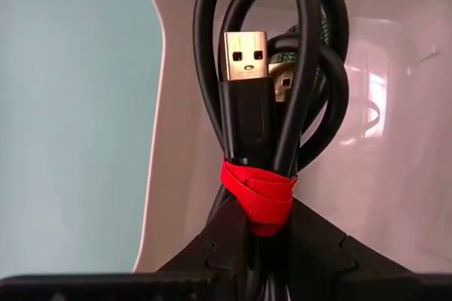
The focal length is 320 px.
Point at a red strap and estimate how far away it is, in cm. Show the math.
Position in the image: (262, 189)
Edge pixels: (249, 219), (260, 169)
Apparent size = √((260 - 249)² + (219 - 169)²) = 51 px
Real size ≈ 1.3 cm
Distance from the camera = focal length × real size / apparent size = 320 × 1.3 / 51 = 8.2 cm
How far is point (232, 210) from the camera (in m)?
0.089
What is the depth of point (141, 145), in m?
0.209
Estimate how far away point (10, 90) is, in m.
0.223
